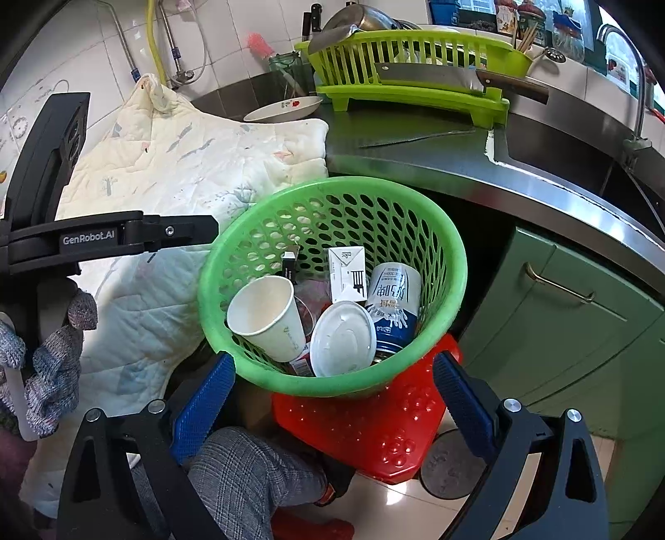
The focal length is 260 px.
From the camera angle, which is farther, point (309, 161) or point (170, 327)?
point (309, 161)

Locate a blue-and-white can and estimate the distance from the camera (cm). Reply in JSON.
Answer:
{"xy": [393, 299], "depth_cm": 27.4}

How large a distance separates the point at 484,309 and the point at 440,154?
258mm

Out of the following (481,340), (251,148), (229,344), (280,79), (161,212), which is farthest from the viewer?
(280,79)

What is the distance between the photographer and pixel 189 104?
0.47 metres

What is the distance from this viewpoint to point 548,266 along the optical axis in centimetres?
24.6

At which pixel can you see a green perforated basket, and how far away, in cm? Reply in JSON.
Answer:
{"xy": [449, 249], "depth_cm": 22.5}

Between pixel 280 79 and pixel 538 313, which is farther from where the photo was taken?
pixel 280 79

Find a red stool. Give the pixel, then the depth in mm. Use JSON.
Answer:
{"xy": [374, 428], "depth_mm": 350}

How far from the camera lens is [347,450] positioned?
0.34 m

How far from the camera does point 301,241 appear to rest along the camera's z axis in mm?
374

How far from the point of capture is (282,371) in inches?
11.04

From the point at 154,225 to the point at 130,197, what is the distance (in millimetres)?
467

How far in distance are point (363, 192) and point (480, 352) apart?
15.91 inches

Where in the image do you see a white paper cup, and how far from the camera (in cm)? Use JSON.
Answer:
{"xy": [266, 318], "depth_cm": 25.1}

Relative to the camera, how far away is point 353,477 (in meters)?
0.61

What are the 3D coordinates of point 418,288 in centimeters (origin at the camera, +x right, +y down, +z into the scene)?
(10.5, 0.6, 29.6)

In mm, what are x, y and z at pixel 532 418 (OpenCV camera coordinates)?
(65, 44, 55)

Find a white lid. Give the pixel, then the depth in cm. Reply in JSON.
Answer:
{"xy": [343, 339], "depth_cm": 28.4}

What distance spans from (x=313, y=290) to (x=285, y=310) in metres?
0.12

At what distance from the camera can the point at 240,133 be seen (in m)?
0.42

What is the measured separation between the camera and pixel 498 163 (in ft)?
0.83

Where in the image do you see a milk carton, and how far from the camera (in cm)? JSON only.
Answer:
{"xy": [347, 274], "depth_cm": 29.2}
